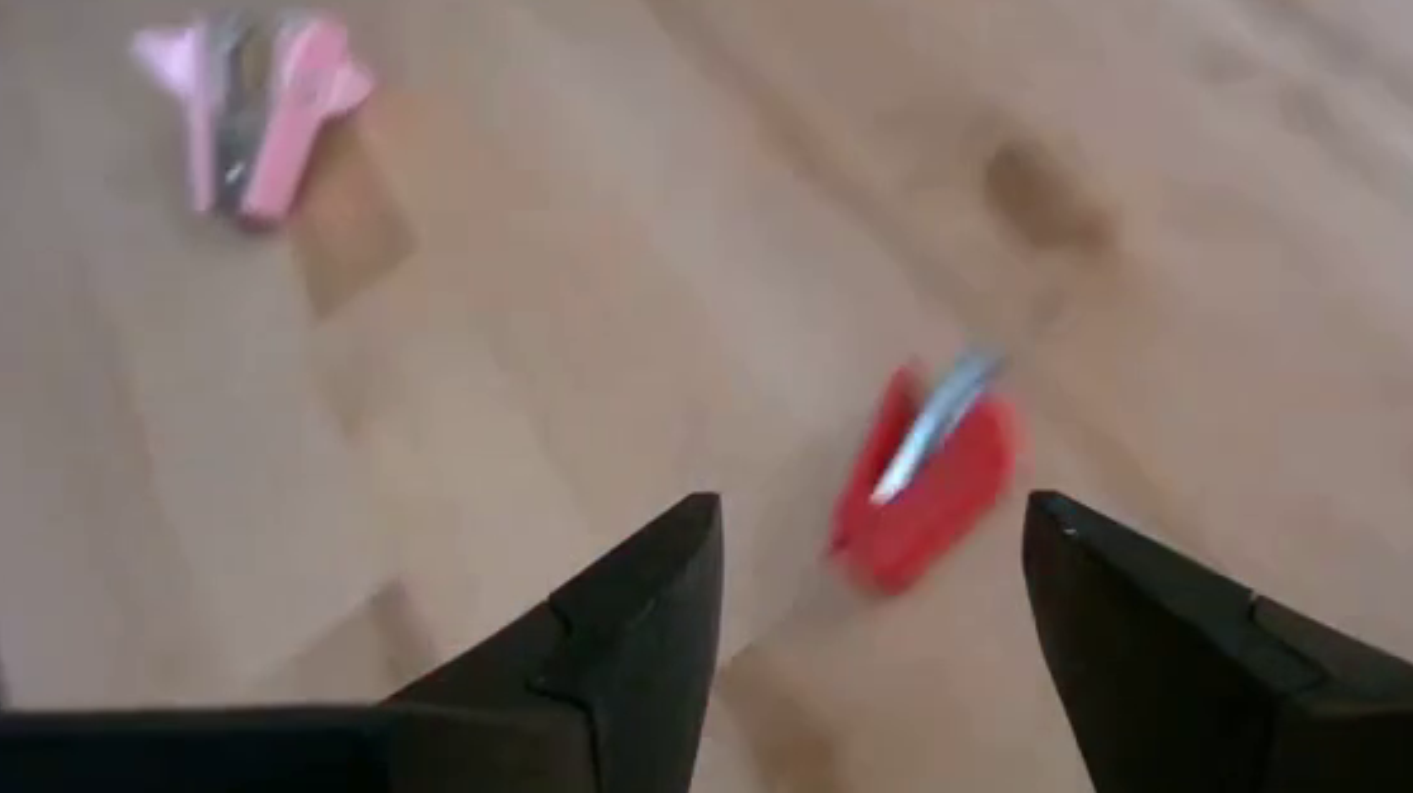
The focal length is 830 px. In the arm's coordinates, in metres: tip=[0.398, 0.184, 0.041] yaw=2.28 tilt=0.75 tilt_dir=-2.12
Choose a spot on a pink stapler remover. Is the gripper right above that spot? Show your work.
Pink stapler remover: pixel (244, 72)
Where the gripper would land: (921, 559)
Offset right in the image ≈ -0.163 m
Offset up in the image ≈ 0.125 m
Image right, in the arm's axes = (cos(yaw), sin(yaw)) = (cos(2.28), sin(2.28)) = (-0.651, 0.759)
Image up, in the arm's axes = (-sin(yaw), cos(yaw)) = (-0.759, -0.651)
Move = offset right · image right + offset up · image up = -0.163 · (-0.651, 0.759) + 0.125 · (-0.759, -0.651) = (0.011, -0.205) m
Target = tip + move = (0.398, 0.184) + (0.011, -0.205) = (0.409, -0.021) m
Distance to move = √(0.011² + (-0.205)²) = 0.205 m
Lined up (within 0.02 m)? 0.205 ≥ 0.02, so no
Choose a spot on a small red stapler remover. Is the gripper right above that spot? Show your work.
Small red stapler remover: pixel (925, 469)
Where the gripper would land: (921, 559)
Offset right in the image ≈ 0.002 m
Offset up in the image ≈ 0.016 m
Image right, in the arm's axes = (cos(yaw), sin(yaw)) = (cos(2.28), sin(2.28)) = (-0.651, 0.759)
Image up, in the arm's axes = (-sin(yaw), cos(yaw)) = (-0.759, -0.651)
Move = offset right · image right + offset up · image up = 0.002 · (-0.651, 0.759) + 0.016 · (-0.759, -0.651) = (-0.013, -0.009) m
Target = tip + move = (0.398, 0.184) + (-0.013, -0.009) = (0.385, 0.175) m
Distance to move = √((-0.013)² + (-0.009)²) = 0.016 m
Lined up (within 0.02 m)? 0.016 < 0.02, so yes
